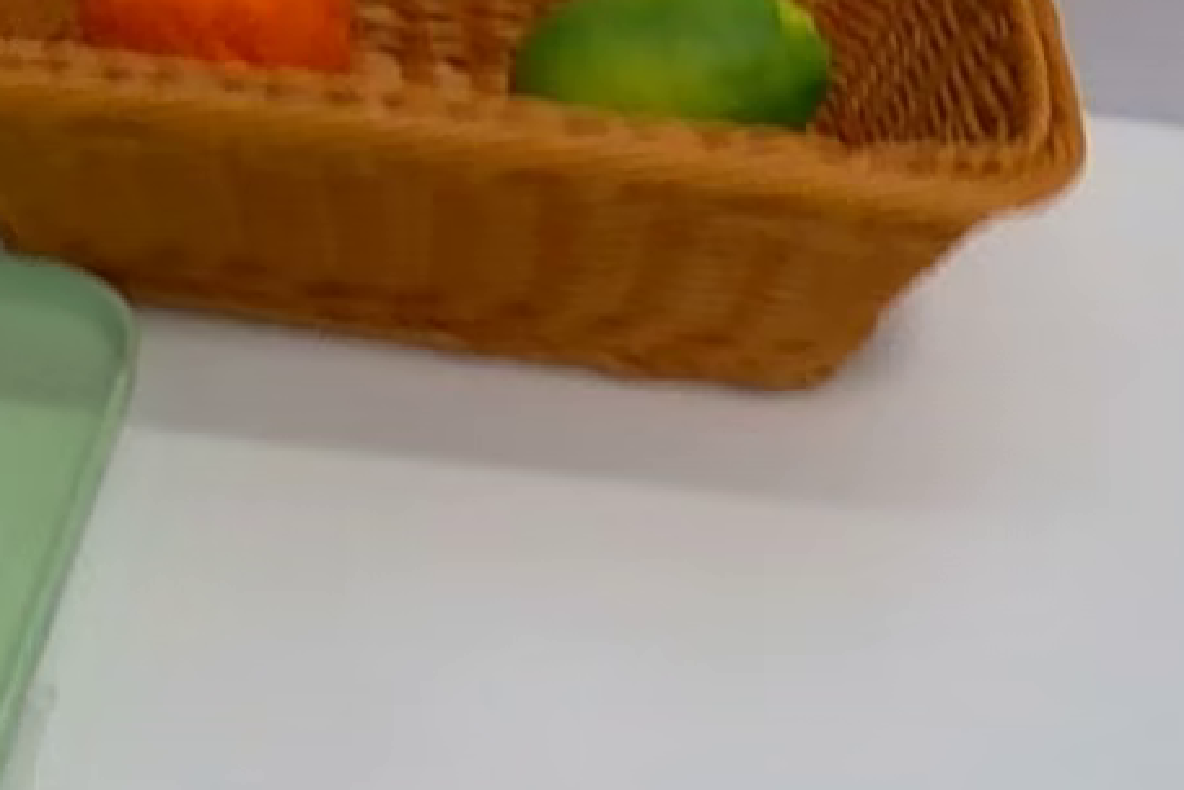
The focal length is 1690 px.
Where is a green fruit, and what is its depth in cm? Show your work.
Position in the image: (680, 40)
Endpoints: (532, 30), (827, 49)
Span in pixels = √((827 − 532)² + (49 − 30)²) = 296 px
Physical span ≈ 7.4 cm
Depth = focal length × physical span ÷ span in pixels = 1690 × 7.4 ÷ 296 = 42.2 cm
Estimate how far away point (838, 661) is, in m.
0.386
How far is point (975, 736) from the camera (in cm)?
37.5
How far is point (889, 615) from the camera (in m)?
0.399
